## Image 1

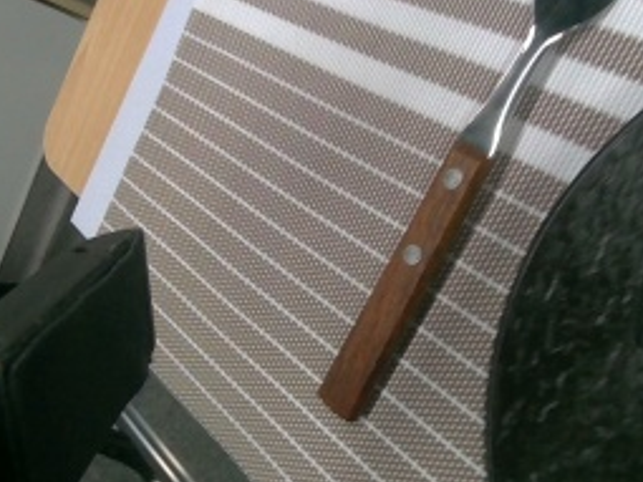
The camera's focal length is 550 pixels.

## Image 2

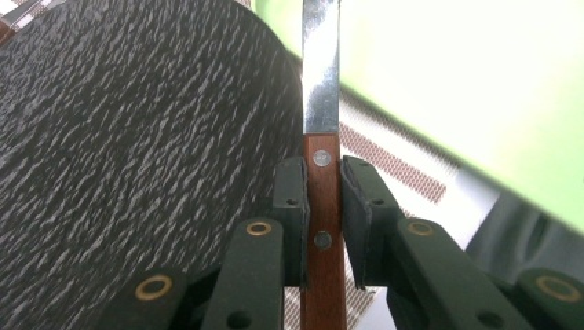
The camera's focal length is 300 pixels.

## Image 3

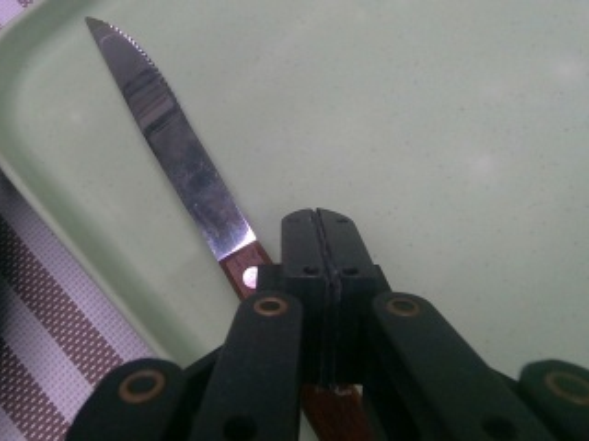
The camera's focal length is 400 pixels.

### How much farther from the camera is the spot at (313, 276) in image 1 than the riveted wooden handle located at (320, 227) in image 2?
11.4 cm

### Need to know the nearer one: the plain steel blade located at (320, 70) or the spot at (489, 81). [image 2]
The plain steel blade located at (320, 70)

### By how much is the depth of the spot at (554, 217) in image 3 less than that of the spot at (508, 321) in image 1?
2.0 cm

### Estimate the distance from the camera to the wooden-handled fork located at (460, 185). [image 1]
16.3 cm

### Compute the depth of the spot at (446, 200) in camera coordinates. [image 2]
15.4 cm

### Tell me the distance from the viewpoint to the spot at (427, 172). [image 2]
15.8 cm

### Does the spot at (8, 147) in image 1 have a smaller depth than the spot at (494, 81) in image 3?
No

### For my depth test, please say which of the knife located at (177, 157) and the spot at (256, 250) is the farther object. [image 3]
The knife located at (177, 157)

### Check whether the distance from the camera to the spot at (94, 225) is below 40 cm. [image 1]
Yes

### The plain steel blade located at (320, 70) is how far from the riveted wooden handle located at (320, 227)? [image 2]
5.3 cm

